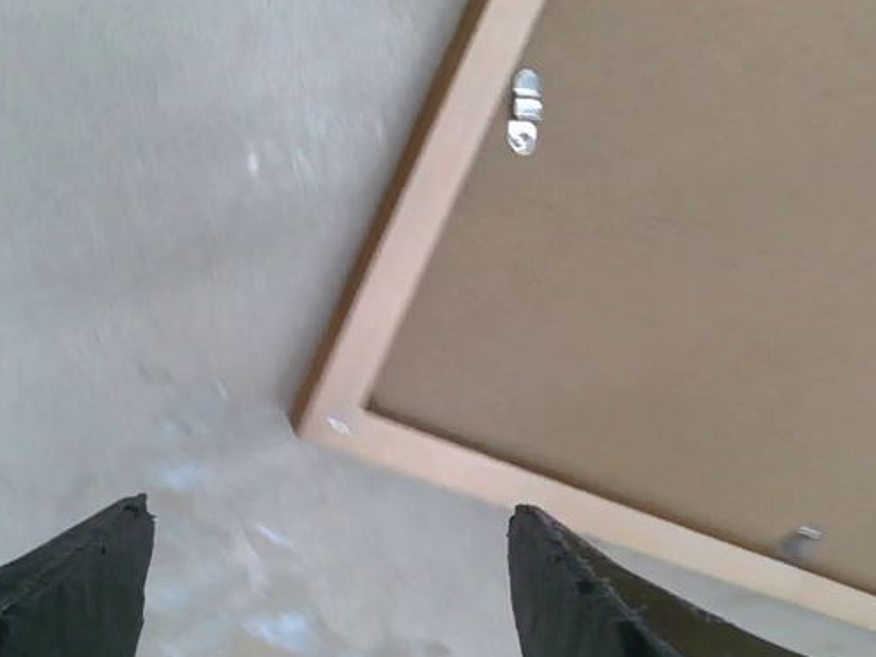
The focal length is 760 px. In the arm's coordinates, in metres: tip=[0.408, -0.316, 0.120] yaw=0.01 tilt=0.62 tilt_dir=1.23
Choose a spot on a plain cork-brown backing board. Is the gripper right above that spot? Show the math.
Plain cork-brown backing board: pixel (737, 322)
Where the gripper would land: (268, 386)
Gap right in the picture ≈ 0.166 m
Gap up in the picture ≈ 0.017 m
Picture right, in the arm's axes = (cos(yaw), sin(yaw)) = (cos(0.01), sin(0.01)) = (1.000, 0.010)
Picture up, in the arm's axes = (-sin(yaw), cos(yaw)) = (-0.010, 1.000)
Move = gap right × picture right + gap up × picture up = 0.166 × (1.000, 0.010) + 0.017 × (-0.010, 1.000) = (0.166, 0.019) m
New position = tip + move = (0.408, -0.316) + (0.166, 0.019) = (0.574, -0.297) m
Distance to move = √(0.166² + 0.019²) = 0.167 m
Lined up (within 0.02 m)? 0.167 ≥ 0.02, so no
